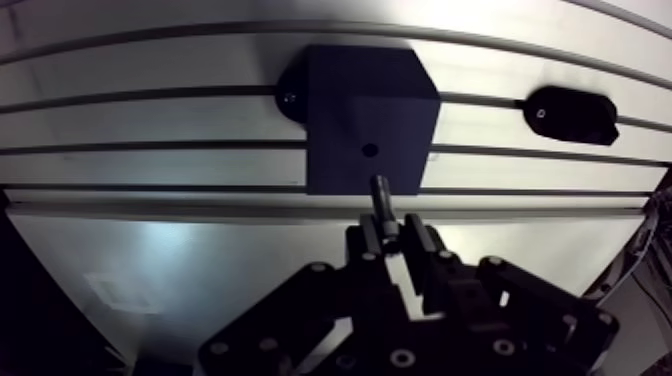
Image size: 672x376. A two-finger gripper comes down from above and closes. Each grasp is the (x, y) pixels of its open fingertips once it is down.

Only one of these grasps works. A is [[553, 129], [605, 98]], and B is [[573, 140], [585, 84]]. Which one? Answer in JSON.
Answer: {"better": "B", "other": "finger_hits_object"}

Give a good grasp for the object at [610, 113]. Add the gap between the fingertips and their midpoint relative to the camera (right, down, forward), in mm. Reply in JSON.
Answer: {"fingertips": [[560, 143], [583, 78]], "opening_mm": 67, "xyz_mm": [213, -67, 271]}

